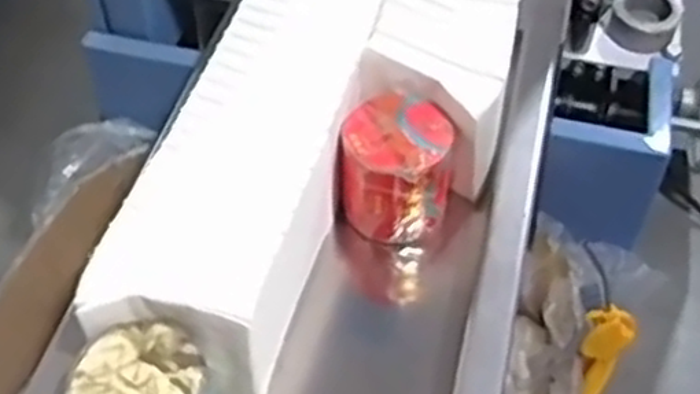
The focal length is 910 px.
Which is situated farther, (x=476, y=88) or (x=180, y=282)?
(x=476, y=88)

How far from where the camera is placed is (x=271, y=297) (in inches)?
23.69

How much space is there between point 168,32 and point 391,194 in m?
0.481

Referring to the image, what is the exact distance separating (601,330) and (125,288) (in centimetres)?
48.2

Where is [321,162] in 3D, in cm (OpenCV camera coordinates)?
(-2.0, -2.5, 65.6)

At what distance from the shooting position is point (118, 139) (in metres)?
1.081

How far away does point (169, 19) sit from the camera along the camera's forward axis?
1053mm

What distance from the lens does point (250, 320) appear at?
1.851 feet

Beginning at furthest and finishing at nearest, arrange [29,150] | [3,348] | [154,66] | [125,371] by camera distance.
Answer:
[29,150] → [154,66] → [3,348] → [125,371]

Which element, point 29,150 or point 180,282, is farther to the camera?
point 29,150

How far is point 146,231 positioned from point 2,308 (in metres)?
0.407

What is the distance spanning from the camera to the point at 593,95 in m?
1.066

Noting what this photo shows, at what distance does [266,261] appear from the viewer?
59.8 centimetres

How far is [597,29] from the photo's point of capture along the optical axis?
3.536ft

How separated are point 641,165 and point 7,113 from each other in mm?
1459

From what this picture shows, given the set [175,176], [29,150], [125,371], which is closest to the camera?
[125,371]

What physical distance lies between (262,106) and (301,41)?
0.074 meters

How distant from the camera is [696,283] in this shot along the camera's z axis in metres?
1.668

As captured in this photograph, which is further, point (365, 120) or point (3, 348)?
point (3, 348)

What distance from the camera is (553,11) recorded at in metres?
0.898

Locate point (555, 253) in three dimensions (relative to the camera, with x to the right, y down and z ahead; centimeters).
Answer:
(22.1, 6.1, 97.8)

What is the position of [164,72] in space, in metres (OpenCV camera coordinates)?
(-0.216, -0.145, 1.059)

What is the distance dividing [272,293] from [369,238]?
0.157m
